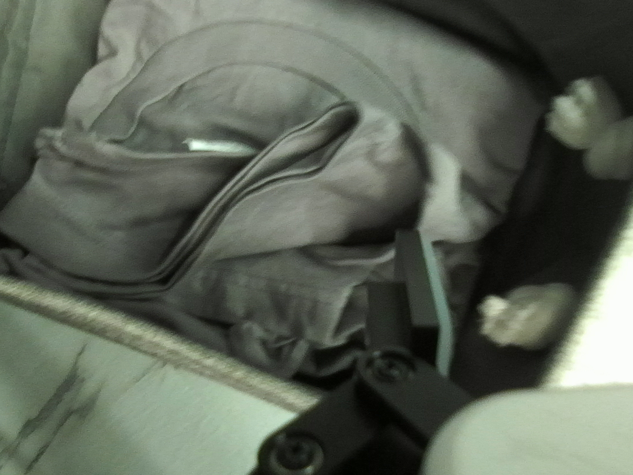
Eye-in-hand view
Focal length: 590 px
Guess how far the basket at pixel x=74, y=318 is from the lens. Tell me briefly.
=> Approximately 23.4 centimetres.
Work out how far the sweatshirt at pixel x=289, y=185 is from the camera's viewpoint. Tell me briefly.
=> I'd estimate 26.4 centimetres.
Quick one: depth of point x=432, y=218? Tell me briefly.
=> Around 24.1 centimetres.
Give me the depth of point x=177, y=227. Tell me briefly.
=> It's about 29.6 centimetres away.
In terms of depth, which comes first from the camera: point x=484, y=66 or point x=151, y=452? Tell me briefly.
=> I'd say point x=484, y=66.
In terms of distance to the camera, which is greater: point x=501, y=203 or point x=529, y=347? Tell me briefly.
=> Point x=501, y=203 sits farther back.
